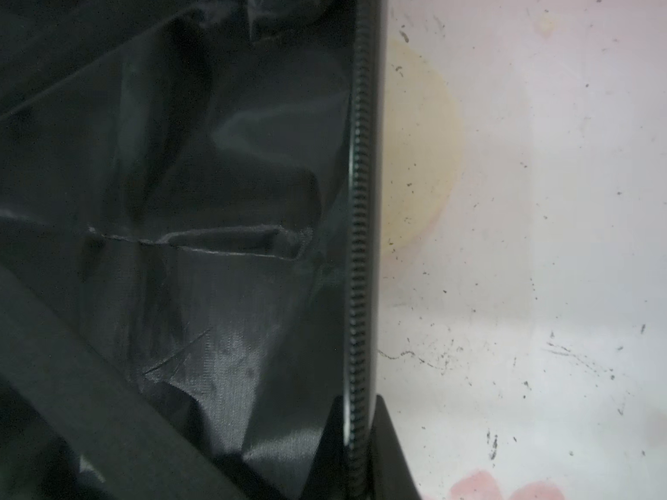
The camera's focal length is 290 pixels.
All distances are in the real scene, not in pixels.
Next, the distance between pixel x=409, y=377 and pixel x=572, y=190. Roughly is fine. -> about 15 centimetres
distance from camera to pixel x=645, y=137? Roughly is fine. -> about 16 centimetres
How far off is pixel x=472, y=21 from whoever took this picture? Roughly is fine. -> about 19 centimetres
